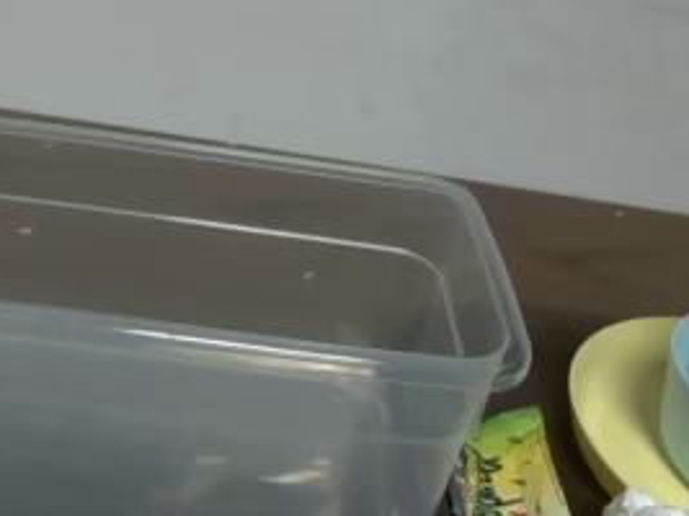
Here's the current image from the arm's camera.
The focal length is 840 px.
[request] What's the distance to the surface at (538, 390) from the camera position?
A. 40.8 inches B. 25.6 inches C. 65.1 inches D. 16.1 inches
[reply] D. 16.1 inches
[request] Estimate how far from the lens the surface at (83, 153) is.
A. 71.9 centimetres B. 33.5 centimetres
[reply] B. 33.5 centimetres
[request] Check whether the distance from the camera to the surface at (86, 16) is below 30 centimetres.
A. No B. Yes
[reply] A. No
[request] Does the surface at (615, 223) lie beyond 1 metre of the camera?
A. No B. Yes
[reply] A. No
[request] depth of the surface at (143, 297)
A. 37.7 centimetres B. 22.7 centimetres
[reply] A. 37.7 centimetres
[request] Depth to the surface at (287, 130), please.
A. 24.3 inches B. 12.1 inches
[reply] A. 24.3 inches
